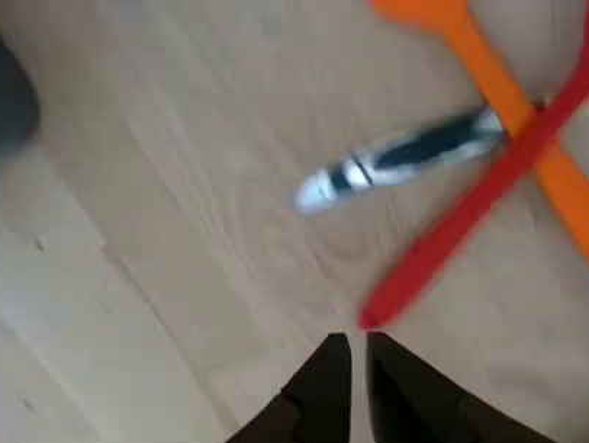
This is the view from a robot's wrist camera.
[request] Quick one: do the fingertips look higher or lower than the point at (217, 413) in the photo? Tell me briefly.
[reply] The fingertips are higher in the photo.
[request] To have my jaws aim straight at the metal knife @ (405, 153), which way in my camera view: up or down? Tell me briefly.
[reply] Up, in the image.
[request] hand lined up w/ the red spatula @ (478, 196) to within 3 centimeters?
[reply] no
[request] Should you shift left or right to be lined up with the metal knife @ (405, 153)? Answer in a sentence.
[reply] That's right.
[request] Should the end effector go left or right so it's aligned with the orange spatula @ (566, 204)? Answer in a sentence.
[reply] For the orange spatula @ (566, 204), it's right.
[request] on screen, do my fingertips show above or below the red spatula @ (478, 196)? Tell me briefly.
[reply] The fingertips appear below the red spatula @ (478, 196) in the shot.
